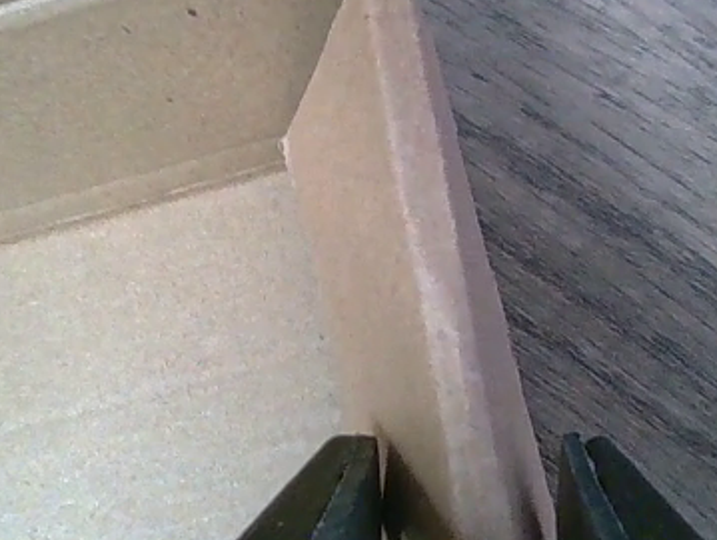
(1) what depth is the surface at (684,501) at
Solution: approx. 12.0 cm
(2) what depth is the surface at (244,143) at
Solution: approx. 12.6 cm
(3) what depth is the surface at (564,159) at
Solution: approx. 12.9 cm
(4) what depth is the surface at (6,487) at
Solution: approx. 13.4 cm
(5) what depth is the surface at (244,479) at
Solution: approx. 12.7 cm
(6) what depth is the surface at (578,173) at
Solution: approx. 12.9 cm
